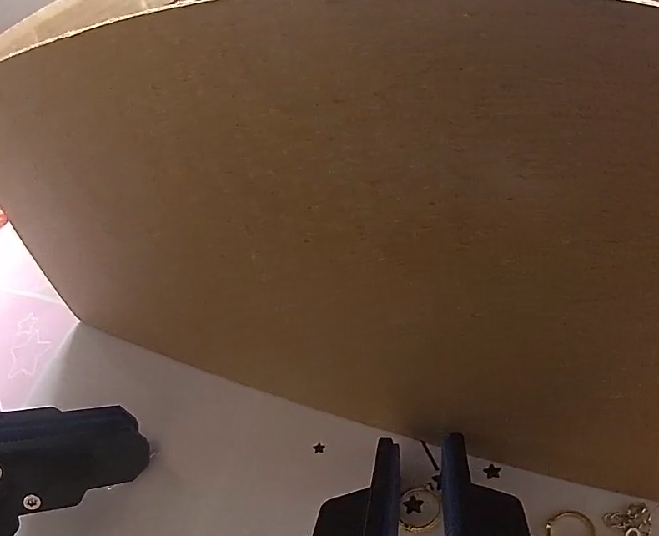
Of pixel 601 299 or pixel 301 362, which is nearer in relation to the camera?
pixel 601 299

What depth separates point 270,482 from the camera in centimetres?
12.9

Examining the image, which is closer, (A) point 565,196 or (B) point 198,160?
(A) point 565,196

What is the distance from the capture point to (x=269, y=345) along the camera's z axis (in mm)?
128

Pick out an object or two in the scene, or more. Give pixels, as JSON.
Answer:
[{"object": "plain gold ring", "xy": [570, 527]}]

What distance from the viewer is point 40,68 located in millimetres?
99

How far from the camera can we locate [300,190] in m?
0.084

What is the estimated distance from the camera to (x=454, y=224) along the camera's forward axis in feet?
0.242

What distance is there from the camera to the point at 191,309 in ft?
0.445

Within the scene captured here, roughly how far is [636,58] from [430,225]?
1.55 inches

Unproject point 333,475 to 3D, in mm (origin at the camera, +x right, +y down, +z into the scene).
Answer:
(0, 54, 127)

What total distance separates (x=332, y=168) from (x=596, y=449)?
81 mm

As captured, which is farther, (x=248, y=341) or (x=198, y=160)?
(x=248, y=341)

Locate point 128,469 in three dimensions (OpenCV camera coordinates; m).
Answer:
(-0.062, 0.057, 0.136)

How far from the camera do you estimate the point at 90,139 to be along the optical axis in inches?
4.20

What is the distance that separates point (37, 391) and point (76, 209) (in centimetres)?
9.0

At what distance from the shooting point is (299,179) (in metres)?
0.083
